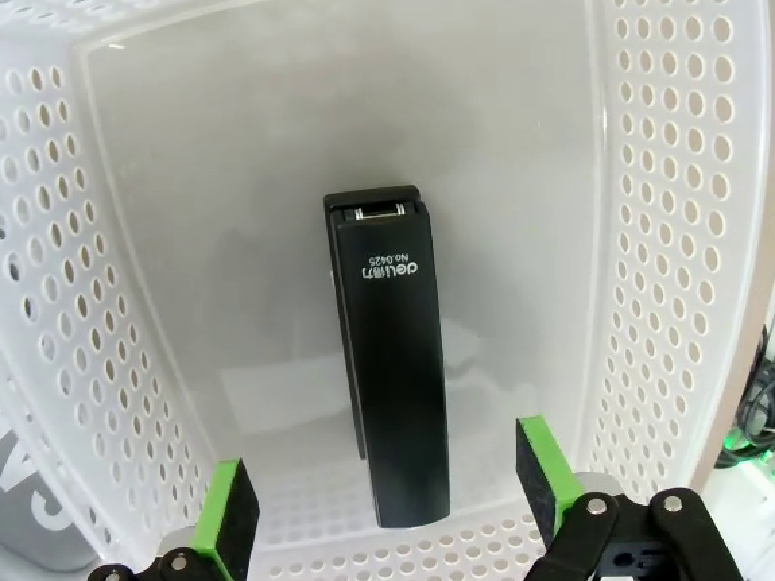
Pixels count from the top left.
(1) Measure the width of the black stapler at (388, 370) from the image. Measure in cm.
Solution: Roughly 3 cm
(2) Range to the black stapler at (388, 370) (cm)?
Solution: Roughly 15 cm
